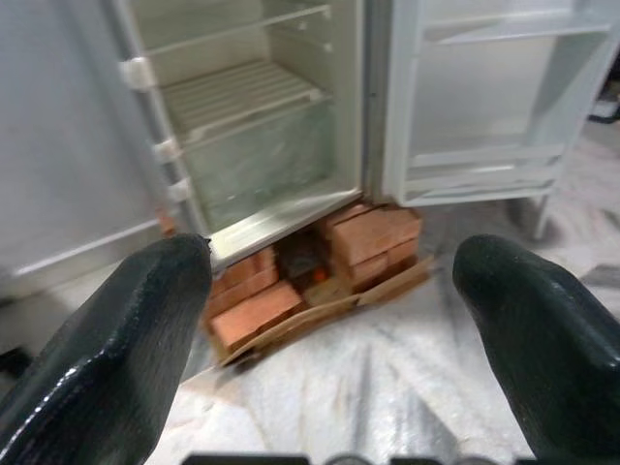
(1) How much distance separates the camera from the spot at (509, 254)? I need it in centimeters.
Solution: 8.6
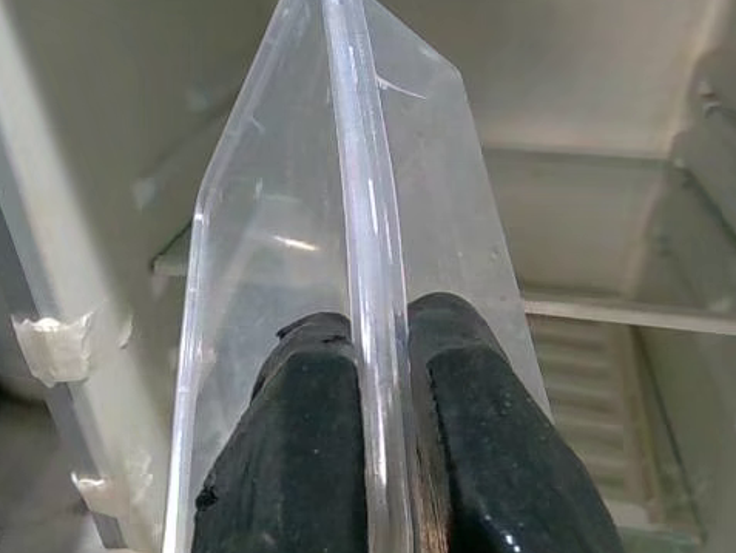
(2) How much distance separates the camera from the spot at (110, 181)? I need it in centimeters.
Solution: 33.8
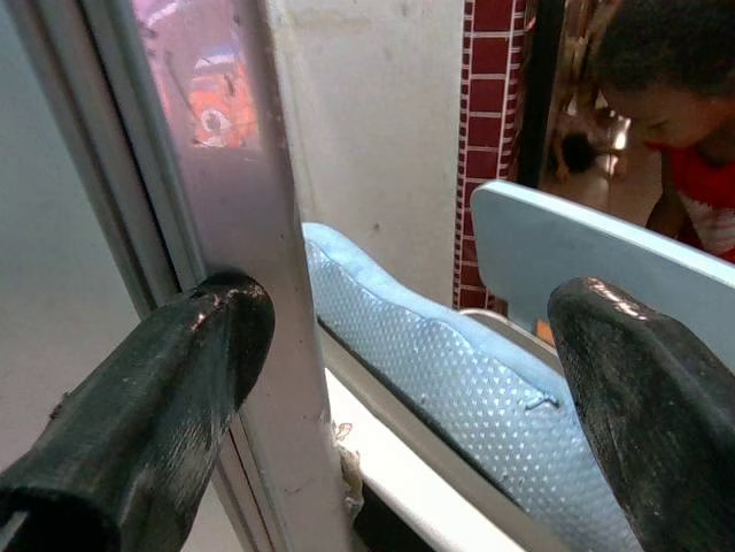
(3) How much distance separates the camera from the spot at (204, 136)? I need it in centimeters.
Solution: 8.3
